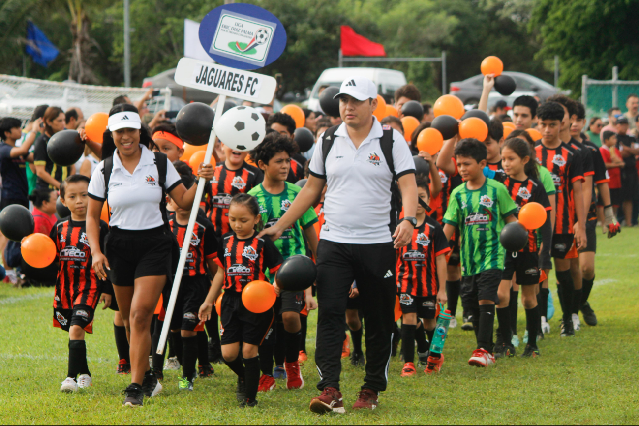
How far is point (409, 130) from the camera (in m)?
17.34
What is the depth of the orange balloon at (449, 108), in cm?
1681.2
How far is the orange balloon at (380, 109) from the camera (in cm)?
1734.4
